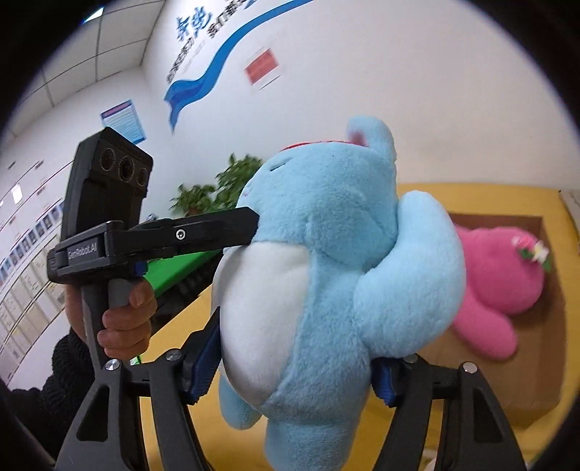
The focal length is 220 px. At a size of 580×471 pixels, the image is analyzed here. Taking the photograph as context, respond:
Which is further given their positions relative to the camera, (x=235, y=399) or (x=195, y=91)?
(x=195, y=91)

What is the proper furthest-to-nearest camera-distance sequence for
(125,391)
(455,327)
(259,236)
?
(455,327) > (259,236) > (125,391)

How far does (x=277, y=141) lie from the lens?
3.529 ft

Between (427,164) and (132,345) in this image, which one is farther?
(427,164)

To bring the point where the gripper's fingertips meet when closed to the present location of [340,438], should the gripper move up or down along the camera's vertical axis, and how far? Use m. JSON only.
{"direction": "down", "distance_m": 0.048}

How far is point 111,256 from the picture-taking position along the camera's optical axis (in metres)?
0.076

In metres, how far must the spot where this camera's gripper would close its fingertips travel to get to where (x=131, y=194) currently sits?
0.152

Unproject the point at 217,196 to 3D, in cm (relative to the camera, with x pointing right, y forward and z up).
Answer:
(-43.7, 124.2, 32.0)

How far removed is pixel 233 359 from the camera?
8.5 centimetres

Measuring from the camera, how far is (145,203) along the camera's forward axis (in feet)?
6.395

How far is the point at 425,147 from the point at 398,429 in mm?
845

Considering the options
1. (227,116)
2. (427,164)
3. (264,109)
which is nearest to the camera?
(427,164)

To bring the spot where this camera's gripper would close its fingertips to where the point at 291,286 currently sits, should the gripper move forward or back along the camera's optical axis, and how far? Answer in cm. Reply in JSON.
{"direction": "back", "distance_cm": 4.4}

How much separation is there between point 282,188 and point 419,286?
2.87 inches

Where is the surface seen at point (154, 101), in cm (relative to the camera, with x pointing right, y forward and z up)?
(-148.2, 165.6, 161.7)

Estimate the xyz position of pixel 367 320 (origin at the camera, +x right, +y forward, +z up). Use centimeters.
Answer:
(2.8, 7.6, -2.5)

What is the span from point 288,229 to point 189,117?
1940mm

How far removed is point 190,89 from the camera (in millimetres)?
1237

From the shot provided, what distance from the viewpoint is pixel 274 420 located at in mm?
80

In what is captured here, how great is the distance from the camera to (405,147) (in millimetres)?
682

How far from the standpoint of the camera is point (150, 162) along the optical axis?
161 mm

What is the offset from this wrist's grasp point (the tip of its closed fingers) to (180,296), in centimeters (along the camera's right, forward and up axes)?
(-60.9, 96.6, -21.1)

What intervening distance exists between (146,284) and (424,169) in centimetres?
87.2

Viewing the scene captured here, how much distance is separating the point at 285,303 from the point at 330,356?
2.6cm

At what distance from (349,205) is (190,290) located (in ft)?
3.943

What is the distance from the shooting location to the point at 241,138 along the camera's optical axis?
48.58 inches

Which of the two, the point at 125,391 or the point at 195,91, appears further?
the point at 195,91
